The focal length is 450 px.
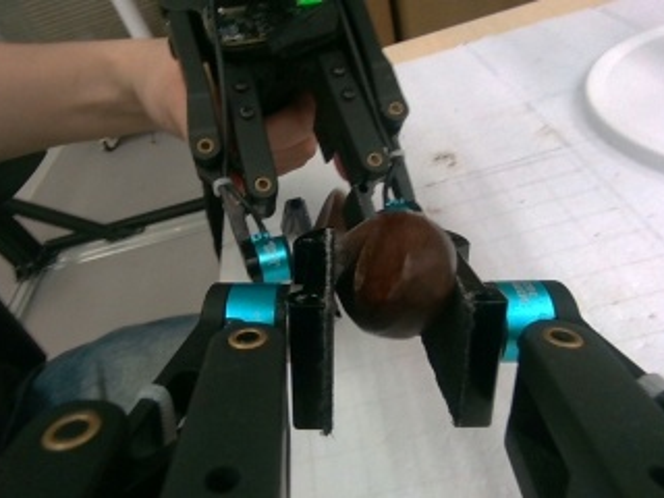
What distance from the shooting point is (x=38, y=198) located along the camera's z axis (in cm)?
196.2

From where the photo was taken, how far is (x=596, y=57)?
37.2cm

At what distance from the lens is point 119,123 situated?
0.888 feet

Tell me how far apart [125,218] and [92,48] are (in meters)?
1.444

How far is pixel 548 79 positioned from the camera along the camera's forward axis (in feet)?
1.199

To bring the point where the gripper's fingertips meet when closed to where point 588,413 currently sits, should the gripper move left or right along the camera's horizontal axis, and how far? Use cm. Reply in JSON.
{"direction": "right", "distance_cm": 2.2}

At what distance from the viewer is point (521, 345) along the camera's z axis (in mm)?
69

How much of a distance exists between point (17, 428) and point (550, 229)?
1.204 ft

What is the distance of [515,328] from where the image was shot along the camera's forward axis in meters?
0.076

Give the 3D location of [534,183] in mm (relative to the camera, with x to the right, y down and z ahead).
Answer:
(128, -42, 286)

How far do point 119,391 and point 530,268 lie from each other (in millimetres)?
295

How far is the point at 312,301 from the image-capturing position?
7.4 centimetres

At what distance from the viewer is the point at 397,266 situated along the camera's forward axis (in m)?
0.080

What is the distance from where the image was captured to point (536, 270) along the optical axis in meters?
0.240

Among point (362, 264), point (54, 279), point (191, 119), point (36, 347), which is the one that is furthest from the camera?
point (54, 279)

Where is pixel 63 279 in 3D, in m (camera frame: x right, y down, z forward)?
(-0.893, 0.100, 1.488)

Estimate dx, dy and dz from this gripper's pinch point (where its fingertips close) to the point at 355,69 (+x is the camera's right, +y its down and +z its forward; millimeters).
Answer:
(0, -71, 50)

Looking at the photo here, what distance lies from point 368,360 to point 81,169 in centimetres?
222.0

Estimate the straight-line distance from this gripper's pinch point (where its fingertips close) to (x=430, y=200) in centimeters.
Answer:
20.0

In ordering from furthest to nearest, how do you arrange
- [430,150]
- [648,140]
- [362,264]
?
[430,150], [648,140], [362,264]

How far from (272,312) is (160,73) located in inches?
7.50

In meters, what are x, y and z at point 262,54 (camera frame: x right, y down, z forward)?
(-0.025, -0.069, 0.159)

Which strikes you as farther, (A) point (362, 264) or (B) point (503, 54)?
(B) point (503, 54)

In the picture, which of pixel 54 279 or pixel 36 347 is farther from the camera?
pixel 54 279

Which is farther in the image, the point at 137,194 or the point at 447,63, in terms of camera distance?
the point at 137,194

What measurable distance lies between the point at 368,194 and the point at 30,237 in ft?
5.564

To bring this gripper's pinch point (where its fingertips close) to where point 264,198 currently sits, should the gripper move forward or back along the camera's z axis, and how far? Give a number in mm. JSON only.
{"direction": "forward", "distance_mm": 32}
